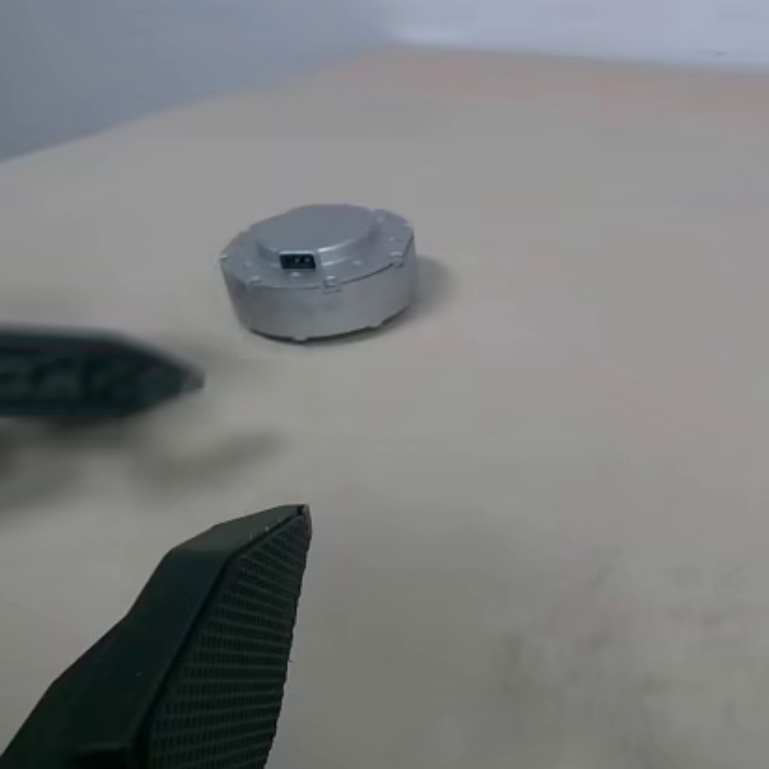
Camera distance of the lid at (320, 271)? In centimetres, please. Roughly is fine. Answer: Approx. 31 cm
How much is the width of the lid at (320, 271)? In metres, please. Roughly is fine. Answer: Approx. 0.08 m
